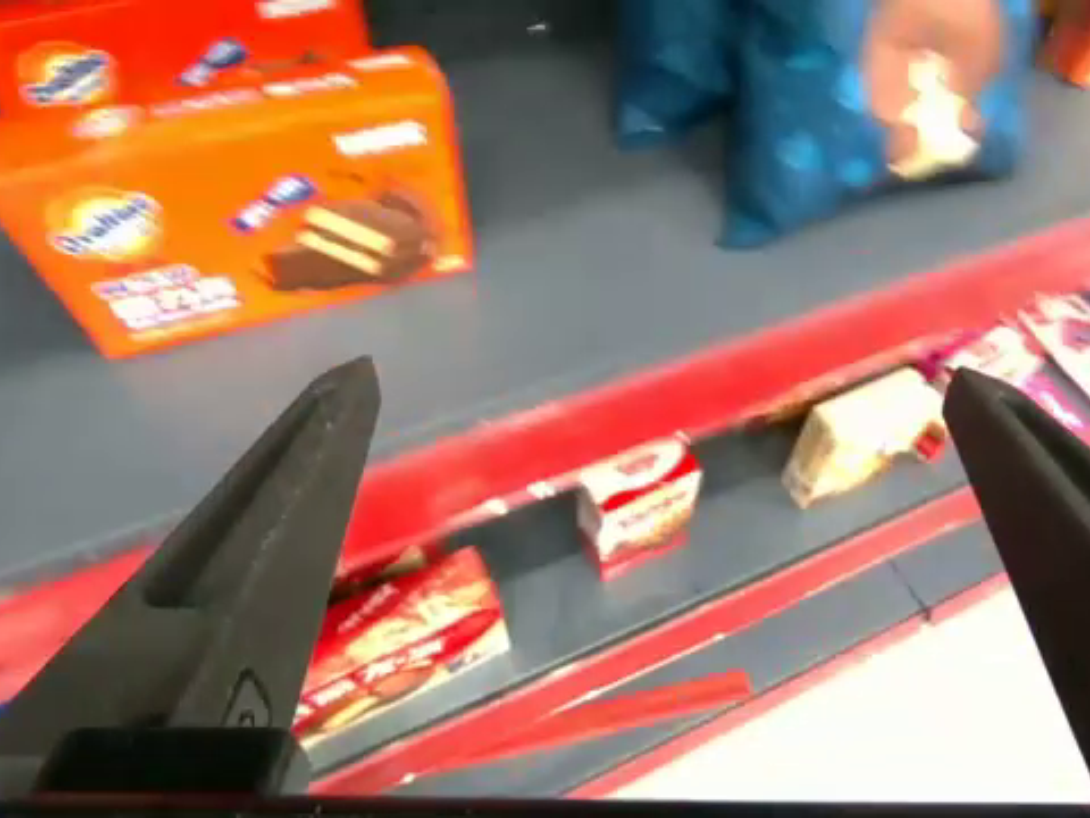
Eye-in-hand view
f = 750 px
Tell me the width of the flat orange cardboard box in the real world. Give it in inches.

The real width of the flat orange cardboard box is roughly 4.3 inches.

Depth of the flat orange cardboard box from the viewer, in inches?

The camera sees the flat orange cardboard box at a depth of 12.4 inches.

